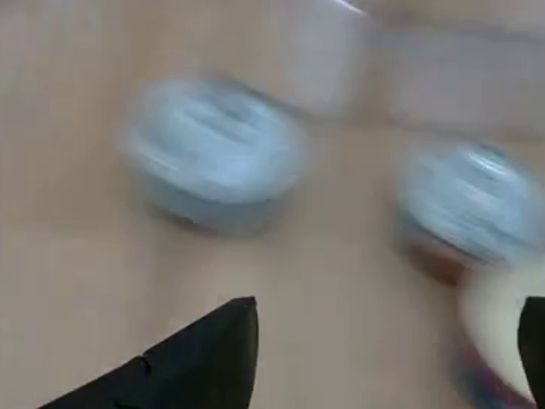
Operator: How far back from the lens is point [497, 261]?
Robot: 22.8 centimetres.
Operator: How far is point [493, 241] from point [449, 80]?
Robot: 18.1 centimetres.
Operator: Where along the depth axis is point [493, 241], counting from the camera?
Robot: 23.5 centimetres.
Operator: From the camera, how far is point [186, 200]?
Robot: 25.1 centimetres.
